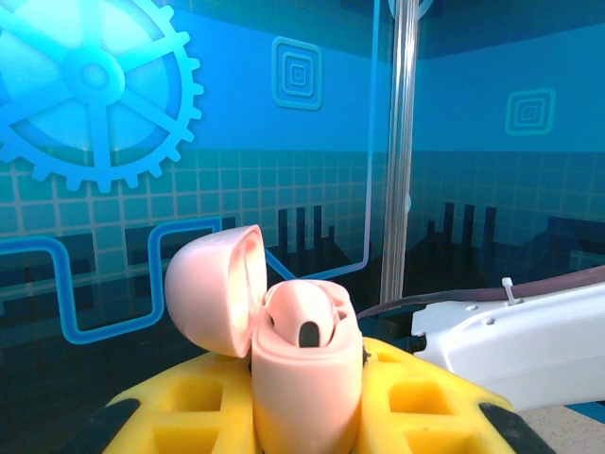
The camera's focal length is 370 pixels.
the surface at x=437, y=325 depth (inches):
8.0
distance between the surface at x=541, y=39 and the case located at x=307, y=383 (inches):
30.2
the case located at x=307, y=383 depth value (inches):
2.2
the surface at x=92, y=56 camera range (inches):
18.0
the surface at x=5, y=133 vs the surface at x=388, y=272 closest:
surface at x=5, y=133
